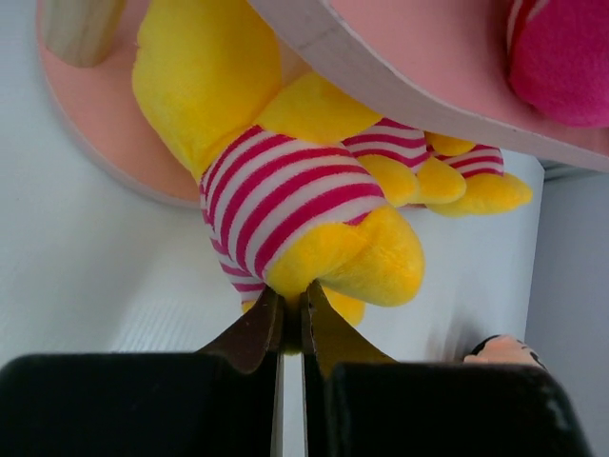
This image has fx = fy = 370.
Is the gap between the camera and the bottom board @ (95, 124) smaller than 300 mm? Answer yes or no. yes
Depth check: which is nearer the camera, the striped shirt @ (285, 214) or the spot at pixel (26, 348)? The striped shirt @ (285, 214) sits closer.
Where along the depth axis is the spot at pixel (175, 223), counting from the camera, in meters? Its depth is about 0.242 m.
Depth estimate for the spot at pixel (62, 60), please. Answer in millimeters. Roughly 192 mm.
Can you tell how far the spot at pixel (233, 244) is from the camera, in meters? Its depth is about 0.129 m.
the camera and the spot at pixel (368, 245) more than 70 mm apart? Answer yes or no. yes
